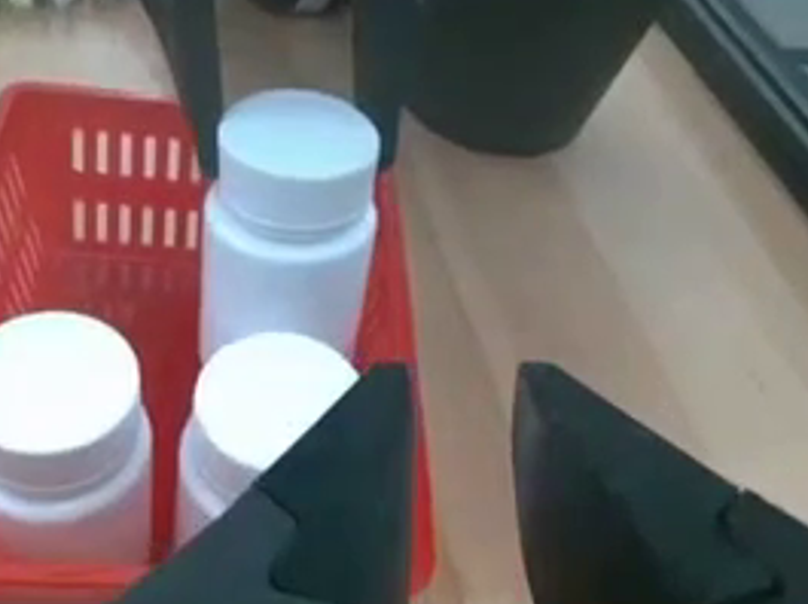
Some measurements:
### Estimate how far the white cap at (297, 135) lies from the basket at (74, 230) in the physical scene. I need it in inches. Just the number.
4.8

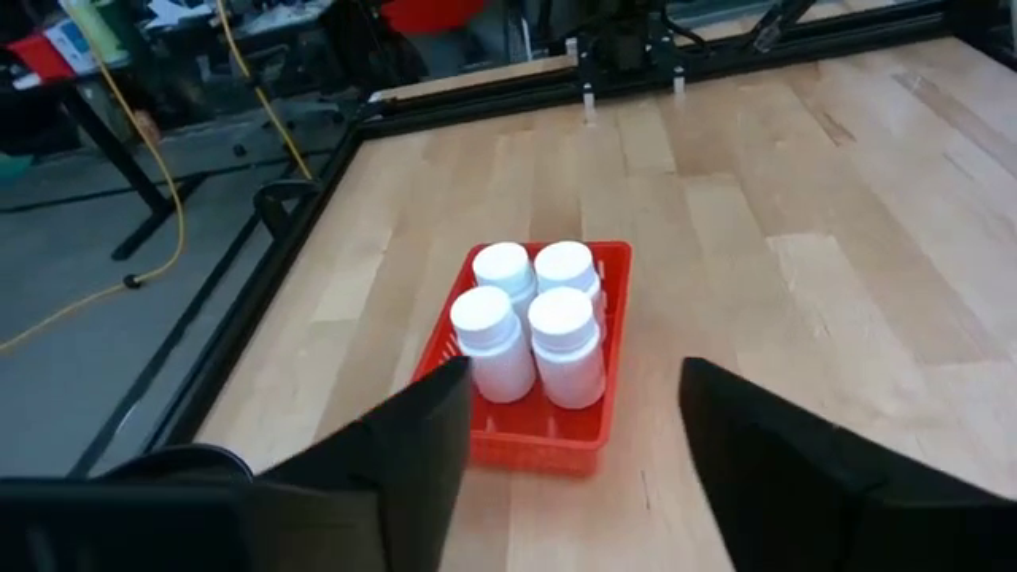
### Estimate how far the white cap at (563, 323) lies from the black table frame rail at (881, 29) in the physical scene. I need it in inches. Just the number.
23.5

